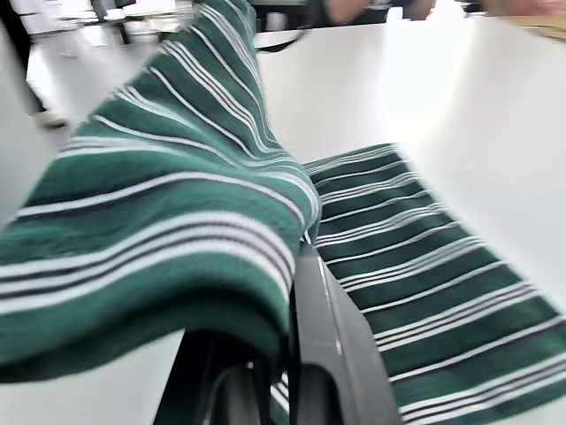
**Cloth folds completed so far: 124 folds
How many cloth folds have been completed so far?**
So far, 124 folds have been completed.

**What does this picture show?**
A dark gripper is lifting part of a green cloth with white and dark stripes from a white table, with a blurry room behind.

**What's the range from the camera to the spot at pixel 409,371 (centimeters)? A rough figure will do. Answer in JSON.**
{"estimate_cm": 13}

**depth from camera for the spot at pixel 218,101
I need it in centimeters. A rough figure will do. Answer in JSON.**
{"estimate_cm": 11}

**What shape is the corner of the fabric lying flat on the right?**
Roughly a right-angled corner

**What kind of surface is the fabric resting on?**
A smooth white tabletop

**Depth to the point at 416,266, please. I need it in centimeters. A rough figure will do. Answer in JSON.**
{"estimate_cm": 17}

